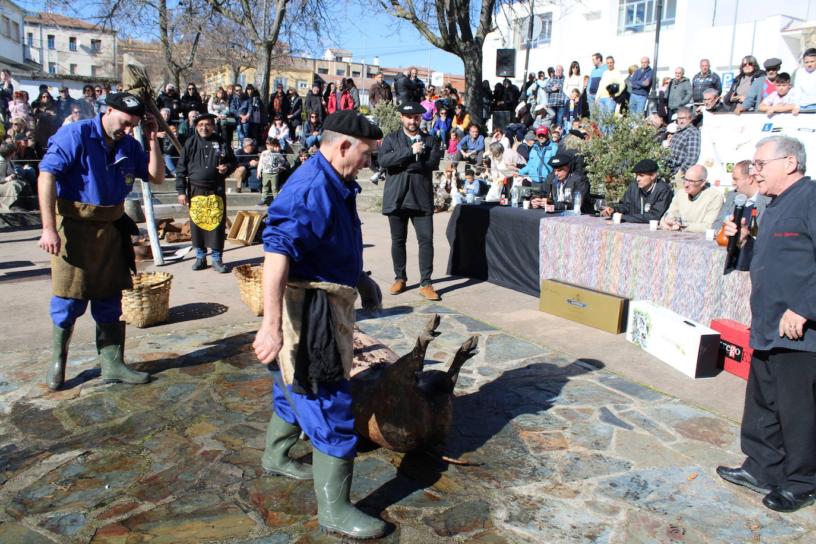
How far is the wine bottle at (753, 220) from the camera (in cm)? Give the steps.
Edge pixels: (753, 207), (753, 237)
True size ≈ 22.0 cm
Size in pixels = 237 - 207 = 30 px
Focal length ≈ 600 px
Depth = focal length · true size / size in pixels = 600 · 22.0 / 30 = 440.0 cm
